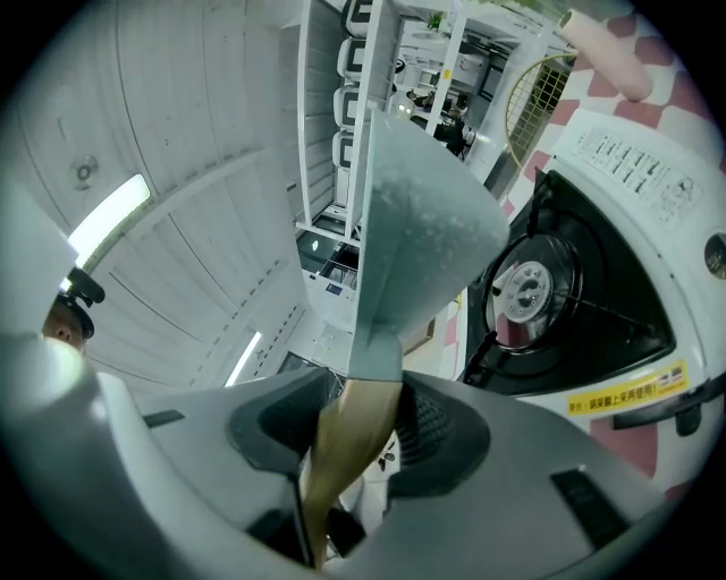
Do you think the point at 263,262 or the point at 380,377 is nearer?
the point at 380,377

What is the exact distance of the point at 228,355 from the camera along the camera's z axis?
7.803 ft

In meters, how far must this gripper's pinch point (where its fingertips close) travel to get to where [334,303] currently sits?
4.843

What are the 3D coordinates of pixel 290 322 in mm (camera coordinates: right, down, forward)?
(-1907, 912, 4409)

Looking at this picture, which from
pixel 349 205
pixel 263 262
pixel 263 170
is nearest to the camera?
pixel 349 205

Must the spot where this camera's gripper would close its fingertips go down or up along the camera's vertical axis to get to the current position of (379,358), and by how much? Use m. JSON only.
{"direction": "up", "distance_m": 0.021}

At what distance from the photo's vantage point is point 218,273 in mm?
1809

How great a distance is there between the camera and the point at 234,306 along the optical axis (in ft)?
7.450

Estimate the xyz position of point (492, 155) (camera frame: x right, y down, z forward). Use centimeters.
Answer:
(70.6, -71.6, 64.7)

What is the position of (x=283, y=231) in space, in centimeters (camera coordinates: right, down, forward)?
(-133.1, -97.0, 269.1)

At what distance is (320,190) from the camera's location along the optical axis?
1530 mm

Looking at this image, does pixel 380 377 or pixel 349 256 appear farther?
pixel 349 256

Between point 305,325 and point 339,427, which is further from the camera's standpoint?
point 305,325

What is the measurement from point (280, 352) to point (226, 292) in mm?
2666

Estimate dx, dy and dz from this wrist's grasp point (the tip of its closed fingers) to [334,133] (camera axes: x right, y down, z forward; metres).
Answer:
(-0.241, -1.467, 1.125)

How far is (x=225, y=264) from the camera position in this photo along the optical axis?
1.867 meters

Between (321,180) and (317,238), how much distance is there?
4.801 meters

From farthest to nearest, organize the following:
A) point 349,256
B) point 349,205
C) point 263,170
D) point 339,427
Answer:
point 349,256 > point 263,170 > point 349,205 > point 339,427

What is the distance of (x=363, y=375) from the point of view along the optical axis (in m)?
0.073

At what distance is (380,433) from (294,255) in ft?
11.523

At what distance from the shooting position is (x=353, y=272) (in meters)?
5.618

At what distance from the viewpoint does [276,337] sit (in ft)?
13.036

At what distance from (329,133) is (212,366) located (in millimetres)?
3404

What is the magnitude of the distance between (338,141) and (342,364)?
13.891 feet

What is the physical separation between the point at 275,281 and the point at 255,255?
0.664 m

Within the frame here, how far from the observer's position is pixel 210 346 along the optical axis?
6.379ft

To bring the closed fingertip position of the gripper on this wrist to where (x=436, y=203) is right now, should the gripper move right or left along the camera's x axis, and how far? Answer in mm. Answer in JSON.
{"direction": "right", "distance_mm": 32}
